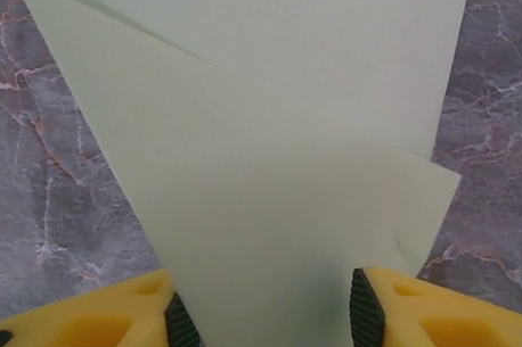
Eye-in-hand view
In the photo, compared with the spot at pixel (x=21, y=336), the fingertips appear higher.
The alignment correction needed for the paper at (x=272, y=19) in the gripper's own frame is 0.1cm left and 4.5cm up.
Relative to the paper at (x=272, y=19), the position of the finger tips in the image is lower.
